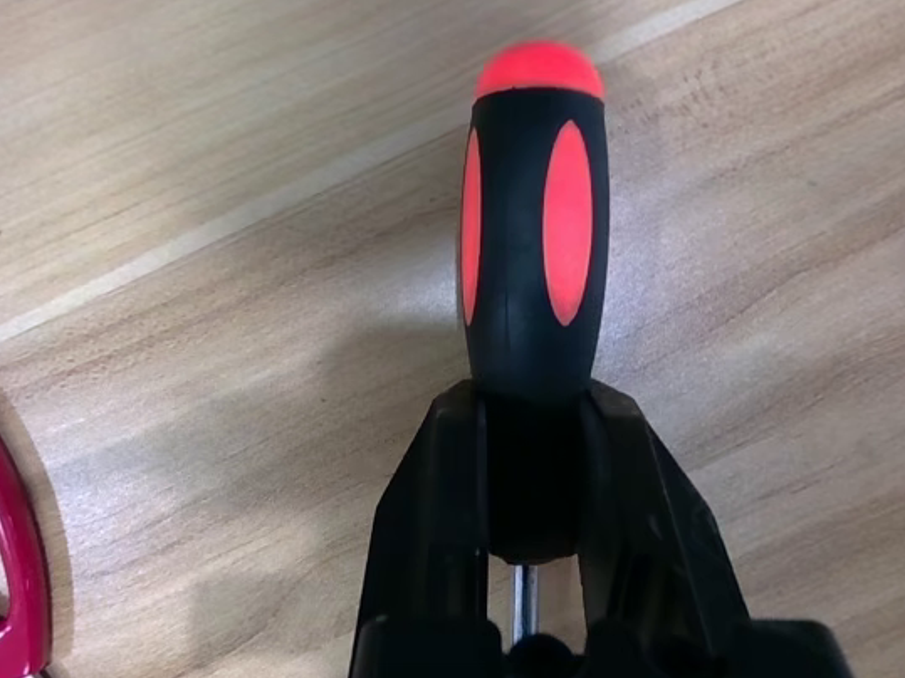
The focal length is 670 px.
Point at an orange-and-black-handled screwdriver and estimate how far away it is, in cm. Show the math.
Pixel: (538, 197)
Edges: (528, 399), (541, 42)
Span in pixels = √((541 − 528)² + (399 − 42)²) = 357 px
Physical span ≈ 5.6 cm
Distance from the camera = focal length × physical span / span in pixels = 670 × 5.6 / 357 = 10.5 cm
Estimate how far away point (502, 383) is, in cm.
10.7
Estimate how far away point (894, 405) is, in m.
0.121
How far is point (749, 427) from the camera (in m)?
0.123
